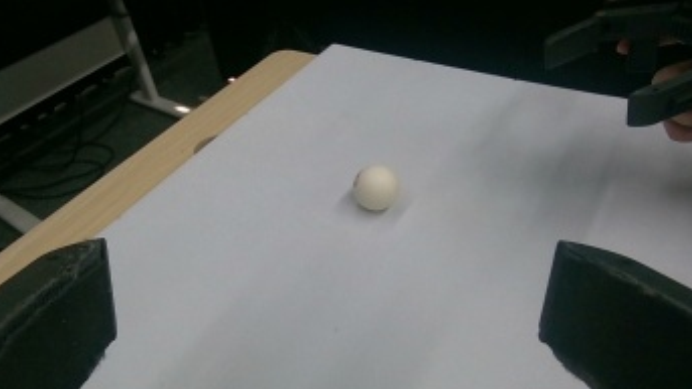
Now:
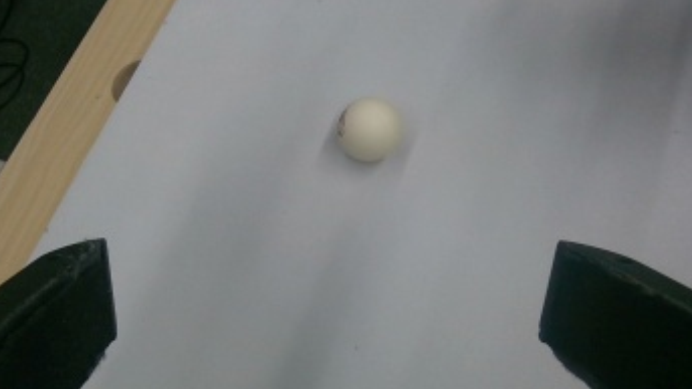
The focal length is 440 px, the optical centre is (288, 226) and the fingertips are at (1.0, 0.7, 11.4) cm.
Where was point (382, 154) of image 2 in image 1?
[386, 205]
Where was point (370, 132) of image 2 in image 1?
[377, 185]
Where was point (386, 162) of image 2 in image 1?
[389, 212]
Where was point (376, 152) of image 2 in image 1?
[381, 202]
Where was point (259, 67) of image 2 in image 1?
[305, 148]
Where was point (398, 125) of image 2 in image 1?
[399, 186]
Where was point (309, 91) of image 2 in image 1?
[338, 166]
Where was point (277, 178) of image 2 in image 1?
[301, 214]
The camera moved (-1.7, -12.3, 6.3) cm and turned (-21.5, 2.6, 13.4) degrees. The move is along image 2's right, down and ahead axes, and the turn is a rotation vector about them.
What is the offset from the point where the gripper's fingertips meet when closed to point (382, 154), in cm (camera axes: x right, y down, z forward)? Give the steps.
In image 1: (386, 205)
Lens distortion: small
Corrected for the turn = (386, 205) rotated by (21.5, -2.6, -13.4) degrees = (345, 7)
Shift in y = 7 - 154 = -147 px
Pixels from centre = 7 - 226 = -219 px
Depth = (focal length * move down - pixels from centre * move ahead) / shift = (440 * (-12.3) - (-219) * 6.3) / (-147) = (-5412 - (-1379.7)) / (-147) = -4032.3 / (-147) = 27.4 cm
Right of the camera = (x - centre x) * depth / focal length = (382 - 288) * 27.4 / 440 = 5.9 cm
Down from the camera = (y - centre y) * depth / focal length = (154 - 226) * 27.4 / 440 = -4.5 cm
From the fingertips = (right, down, depth) - fingertips = (5.9, -4.5, 27.4) - (1.0, 0.7, 11.4) = (4.9, -5.2, 16.0) cm
Between the fingers? no
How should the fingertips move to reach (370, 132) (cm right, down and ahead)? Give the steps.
In image 1: (377, 185)
Lens distortion: small
Corrected for the turn = (377, 185) rotated by (21.5, -2.6, -13.4) degrees = (332, -14)
Shift in y = -14 - 132 = -146 px
Pixels from centre = -14 - 226 = -240 px
Depth = (focal length * move down - pixels from centre * move ahead) / shift = (440 * (-12.3) - (-240) * 6.3) / (-146) = (-5412 - (-1512)) / (-146) = -3900 / (-146) = 26.7 cm
Right of the camera = (x - centre x) * depth / focal length = (370 - 288) * 26.7 / 440 = 5.0 cm
Down from the camera = (y - centre y) * depth / focal length = (132 - 226) * 26.7 / 440 = -5.7 cm
From the fingertips = (right, down, depth) - fingertips = (5.0, -5.7, 26.7) - (1.0, 0.7, 11.4) = (4.0, -6.4, 15.3) cm
Between the fingers? no
